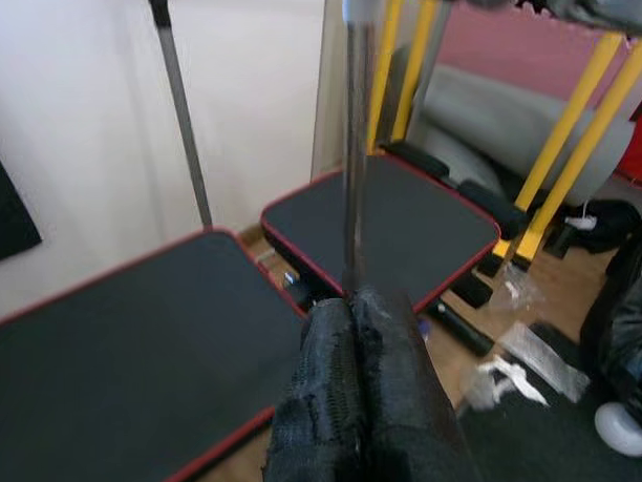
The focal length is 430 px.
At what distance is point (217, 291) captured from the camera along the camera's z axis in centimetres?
55.2

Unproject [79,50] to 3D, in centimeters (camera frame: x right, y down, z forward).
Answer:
(-37.0, -29.0, 65.3)

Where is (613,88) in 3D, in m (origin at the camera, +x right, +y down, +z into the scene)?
(0.696, -0.363, 0.995)

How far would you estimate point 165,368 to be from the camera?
1.570 feet

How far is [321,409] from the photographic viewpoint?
2.53 inches

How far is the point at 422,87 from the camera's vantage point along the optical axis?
1096 millimetres

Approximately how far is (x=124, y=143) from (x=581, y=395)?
1118 millimetres

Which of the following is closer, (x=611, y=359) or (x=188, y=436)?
(x=188, y=436)

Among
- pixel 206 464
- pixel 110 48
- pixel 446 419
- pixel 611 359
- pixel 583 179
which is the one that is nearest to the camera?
pixel 446 419

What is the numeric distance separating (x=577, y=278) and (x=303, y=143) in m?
0.876

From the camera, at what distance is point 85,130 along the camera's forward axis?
722 mm

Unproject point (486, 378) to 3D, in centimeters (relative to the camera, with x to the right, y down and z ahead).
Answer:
(38.4, 32.0, 98.3)

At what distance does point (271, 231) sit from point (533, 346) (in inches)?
30.29

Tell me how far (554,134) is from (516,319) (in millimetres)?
485

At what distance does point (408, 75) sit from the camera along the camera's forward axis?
1150mm

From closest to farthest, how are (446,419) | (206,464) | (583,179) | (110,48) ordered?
(446,419)
(206,464)
(110,48)
(583,179)

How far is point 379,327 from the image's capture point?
7.7cm

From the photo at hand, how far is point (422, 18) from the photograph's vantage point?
41.43 inches

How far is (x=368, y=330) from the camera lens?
78mm

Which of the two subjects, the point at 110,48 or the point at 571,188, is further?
the point at 571,188

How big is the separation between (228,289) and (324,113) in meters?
0.732

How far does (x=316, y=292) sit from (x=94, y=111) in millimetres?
483

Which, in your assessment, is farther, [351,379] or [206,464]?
[206,464]
